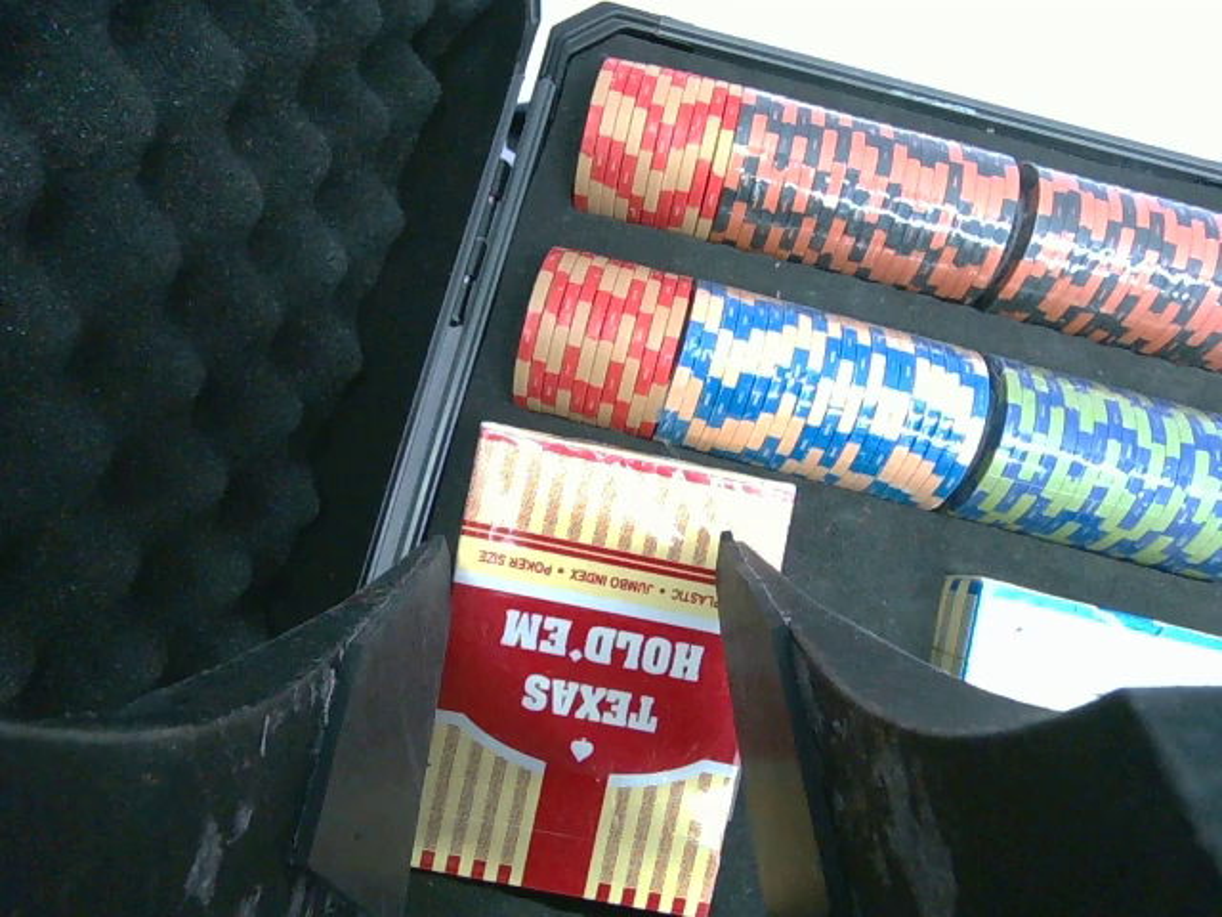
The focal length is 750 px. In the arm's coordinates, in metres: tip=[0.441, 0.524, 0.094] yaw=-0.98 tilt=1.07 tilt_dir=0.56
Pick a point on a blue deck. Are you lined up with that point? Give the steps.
Blue deck: at (1089, 640)
Spot straight below the gripper: (585, 562)
Offset right in the image ≈ 0.106 m
Offset up in the image ≈ -0.017 m
Image right, in the arm's axes = (cos(yaw), sin(yaw)) = (cos(-0.98), sin(-0.98)) = (0.557, -0.830)
Image up, in the arm's axes = (-sin(yaw), cos(yaw)) = (0.830, 0.557)
Move = offset right × image right + offset up × image up = 0.106 × (0.557, -0.830) + (-0.017) × (0.830, 0.557) = (0.045, -0.097) m
Goal = tip + move = (0.441, 0.524) + (0.045, -0.097) = (0.486, 0.427) m
Distance to move = √(0.045² + (-0.097)²) = 0.107 m
Lined up (within 0.02 m)? 0.107 ≥ 0.02, so no
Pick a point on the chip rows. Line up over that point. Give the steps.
Chip rows: at (841, 383)
Spot straight below the gripper: (585, 562)
Offset right in the image ≈ 0.055 m
Offset up in the image ≈ 0.038 m
Image right, in the arm's axes = (cos(yaw), sin(yaw)) = (cos(-0.98), sin(-0.98)) = (0.557, -0.830)
Image up, in the arm's axes = (-sin(yaw), cos(yaw)) = (0.830, 0.557)
Move = offset right × image right + offset up × image up = 0.055 × (0.557, -0.830) + 0.038 × (0.830, 0.557) = (0.062, -0.024) m
Goal = tip + move = (0.441, 0.524) + (0.062, -0.024) = (0.503, 0.500) m
Distance to move = √(0.062² + (-0.024)²) = 0.066 m
Lined up to begin with (within 0.02 m)? 0.066 ≥ 0.02, so no
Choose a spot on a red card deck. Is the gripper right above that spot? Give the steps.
Red card deck: at (583, 688)
Spot straight below the gripper: (585, 562)
Offset right in the image ≈ -0.001 m
Offset up in the image ≈ -0.025 m
Image right, in the arm's axes = (cos(yaw), sin(yaw)) = (cos(-0.98), sin(-0.98)) = (0.557, -0.830)
Image up, in the arm's axes = (-sin(yaw), cos(yaw)) = (0.830, 0.557)
Move = offset right × image right + offset up × image up = -0.001 × (0.557, -0.830) + (-0.025) × (0.830, 0.557) = (-0.021, -0.013) m
Goal = tip + move = (0.441, 0.524) + (-0.021, -0.013) = (0.420, 0.511) m
Distance to move = √((-0.021)² + (-0.013)²) = 0.025 m
Lined up (within 0.02 m)? 0.025 ≥ 0.02, so no
